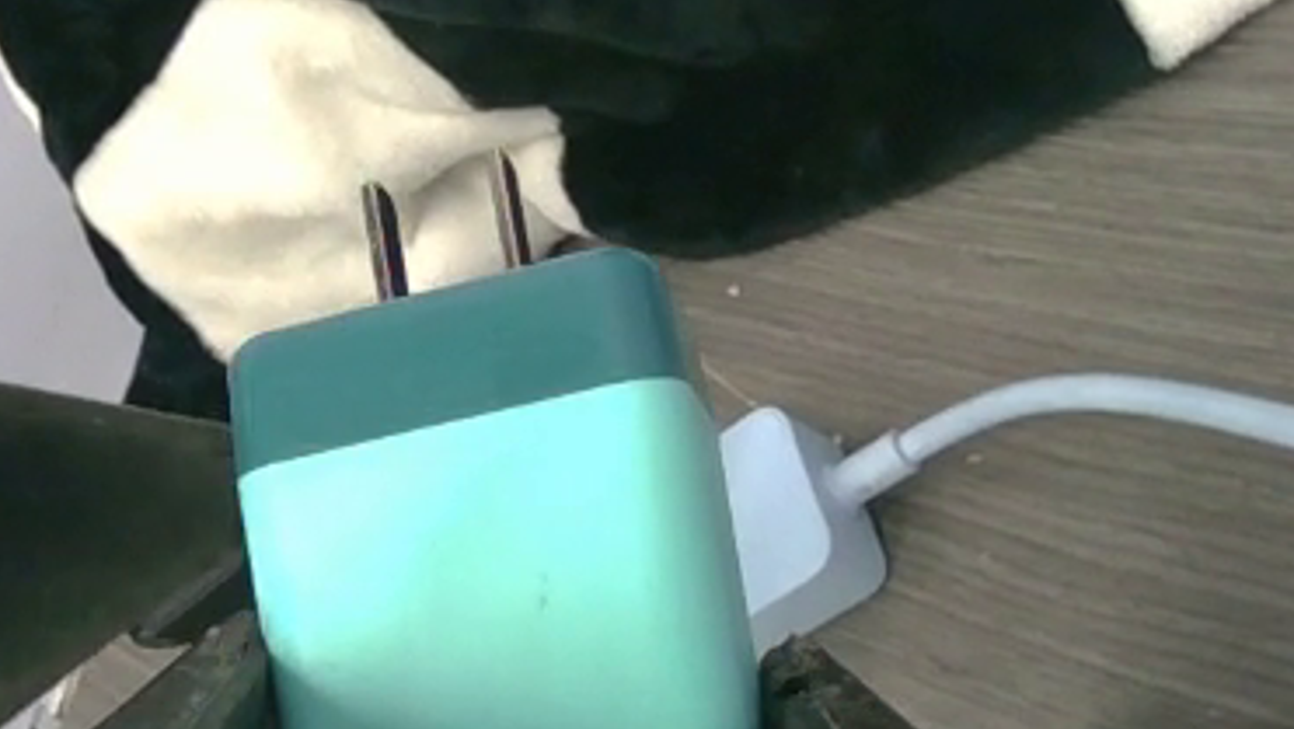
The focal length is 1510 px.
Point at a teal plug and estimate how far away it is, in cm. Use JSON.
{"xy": [479, 437], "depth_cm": 12.6}
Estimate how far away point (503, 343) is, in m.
0.128
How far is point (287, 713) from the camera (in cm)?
12.8
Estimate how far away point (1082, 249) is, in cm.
32.2
